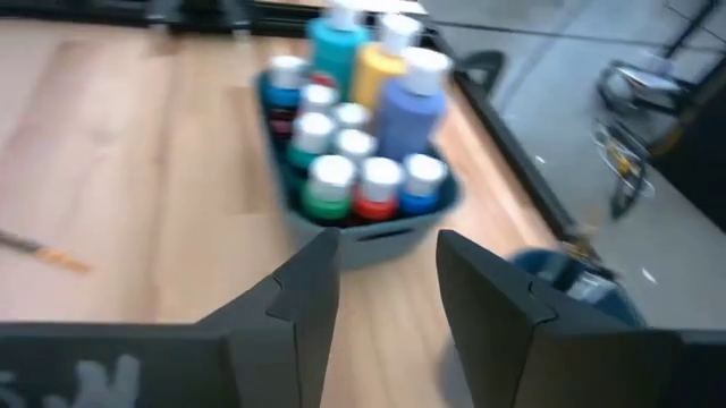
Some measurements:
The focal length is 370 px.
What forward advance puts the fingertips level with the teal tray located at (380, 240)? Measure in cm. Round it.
About 16 centimeters.
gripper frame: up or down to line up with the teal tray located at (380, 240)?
Down.
